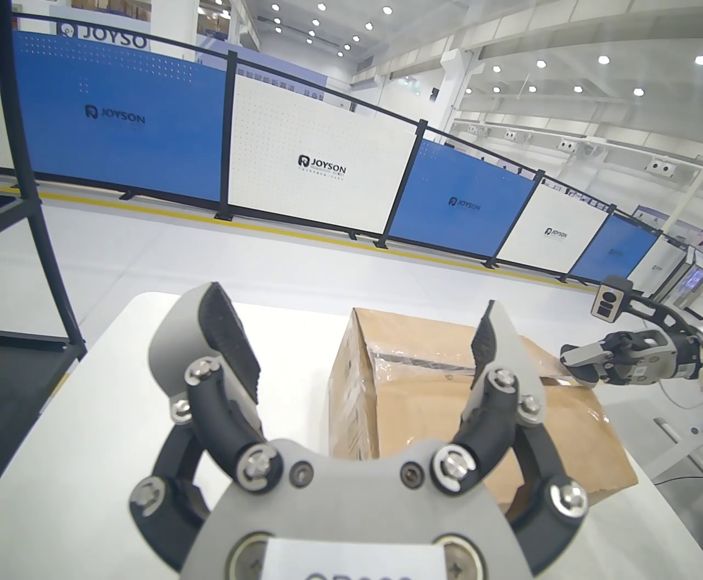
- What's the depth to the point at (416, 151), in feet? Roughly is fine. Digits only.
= 8
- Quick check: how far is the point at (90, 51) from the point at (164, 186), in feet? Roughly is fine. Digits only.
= 3
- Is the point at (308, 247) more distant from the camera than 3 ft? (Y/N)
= Y
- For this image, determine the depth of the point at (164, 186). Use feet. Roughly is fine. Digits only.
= 7
